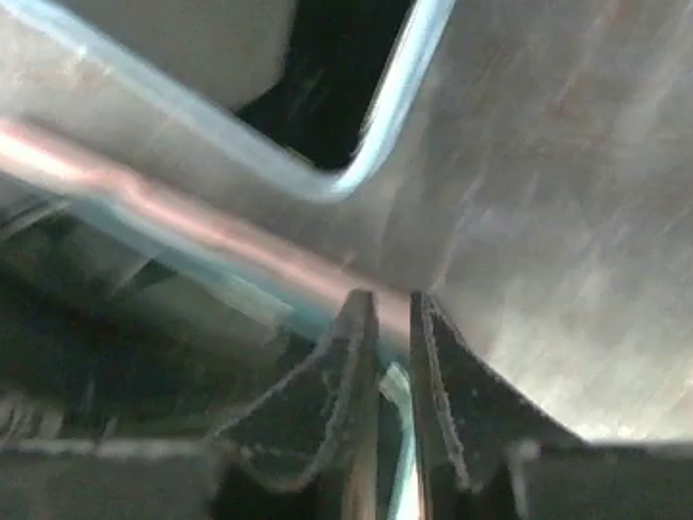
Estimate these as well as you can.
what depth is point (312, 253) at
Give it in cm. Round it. 17
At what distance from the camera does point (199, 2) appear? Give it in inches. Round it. 6
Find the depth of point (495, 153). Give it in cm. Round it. 13
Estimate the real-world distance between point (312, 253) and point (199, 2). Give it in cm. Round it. 6
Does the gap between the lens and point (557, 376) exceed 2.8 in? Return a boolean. true
